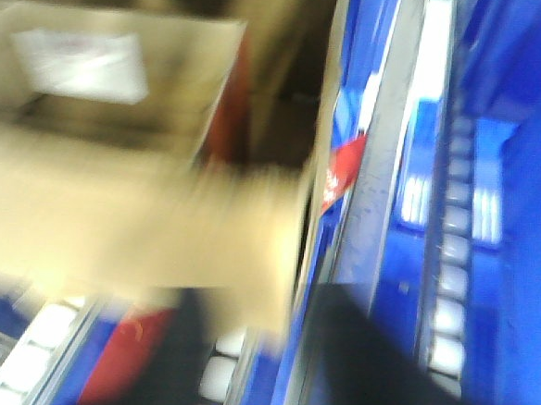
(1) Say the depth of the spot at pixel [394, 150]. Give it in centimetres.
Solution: 46.0
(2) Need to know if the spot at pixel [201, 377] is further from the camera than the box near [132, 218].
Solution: No
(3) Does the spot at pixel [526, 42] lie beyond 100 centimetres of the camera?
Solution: No
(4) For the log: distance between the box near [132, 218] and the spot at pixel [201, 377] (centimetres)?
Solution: 11.3
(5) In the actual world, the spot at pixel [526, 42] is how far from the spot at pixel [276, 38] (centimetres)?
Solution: 27.7
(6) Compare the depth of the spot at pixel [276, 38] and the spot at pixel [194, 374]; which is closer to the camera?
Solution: spot at pixel [194, 374]
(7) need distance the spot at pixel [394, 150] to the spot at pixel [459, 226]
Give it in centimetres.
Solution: 10.8
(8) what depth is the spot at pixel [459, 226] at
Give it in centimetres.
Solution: 48.0
